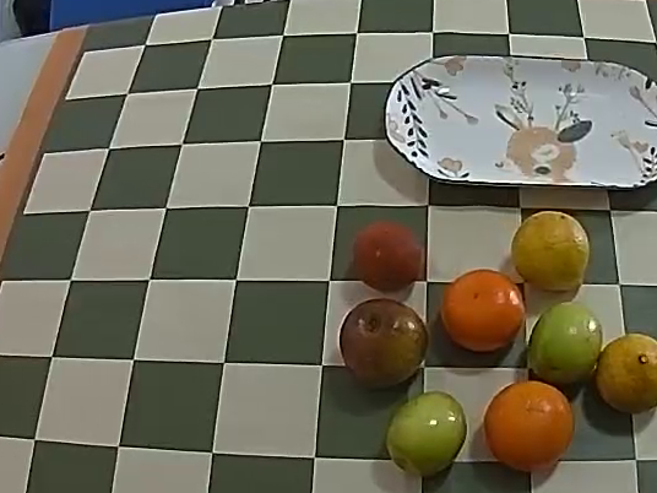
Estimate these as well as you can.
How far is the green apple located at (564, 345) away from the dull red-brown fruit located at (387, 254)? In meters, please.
0.149m
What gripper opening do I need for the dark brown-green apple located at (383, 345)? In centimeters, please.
6.5cm
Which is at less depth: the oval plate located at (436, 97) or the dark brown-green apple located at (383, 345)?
The dark brown-green apple
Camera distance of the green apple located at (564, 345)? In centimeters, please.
53.4cm
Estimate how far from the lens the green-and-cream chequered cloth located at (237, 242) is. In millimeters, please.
629mm
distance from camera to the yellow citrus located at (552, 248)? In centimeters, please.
56.7cm
